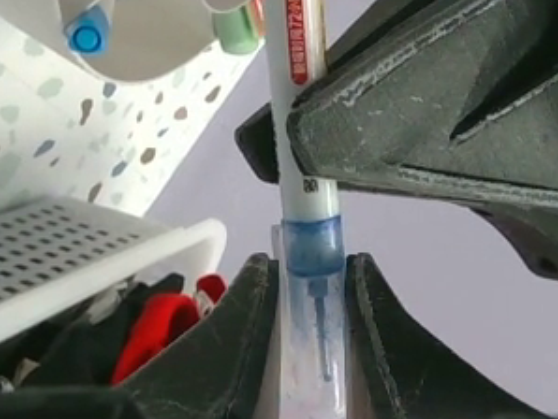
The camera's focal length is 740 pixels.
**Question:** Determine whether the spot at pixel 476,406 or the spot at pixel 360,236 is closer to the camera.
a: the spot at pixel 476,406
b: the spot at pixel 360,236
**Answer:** a

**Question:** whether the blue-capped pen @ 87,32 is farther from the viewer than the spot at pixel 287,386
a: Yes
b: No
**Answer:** a

